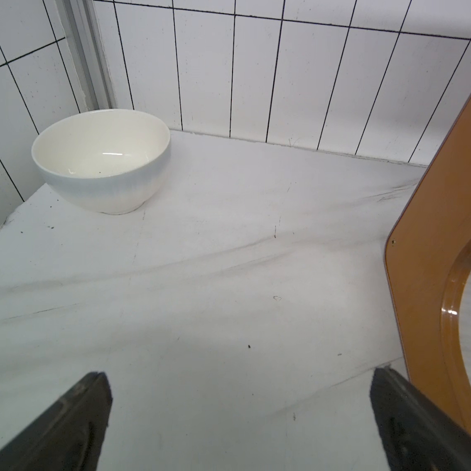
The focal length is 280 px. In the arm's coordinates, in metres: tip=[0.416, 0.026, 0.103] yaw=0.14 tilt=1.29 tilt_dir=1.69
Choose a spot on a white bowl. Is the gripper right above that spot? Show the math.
White bowl: at (103, 153)
Going straight down, the gripper lands at: (219, 443)
Gap right in the image ≈ -0.142 m
Gap up in the image ≈ 0.253 m
Image right, in the arm's axes = (cos(yaw), sin(yaw)) = (cos(0.14), sin(0.14)) = (0.990, 0.140)
Image up, in the arm's axes = (-sin(yaw), cos(yaw)) = (-0.140, 0.990)
Move = gap right × image right + gap up × image up = -0.142 × (0.990, 0.140) + 0.253 × (-0.140, 0.990) = (-0.176, 0.231) m
Goal = tip + move = (0.416, 0.026) + (-0.176, 0.231) = (0.240, 0.257) m
Distance to move = √((-0.176)² + 0.231²) = 0.290 m
Lined up (within 0.02 m)? 0.290 ≥ 0.02, so no
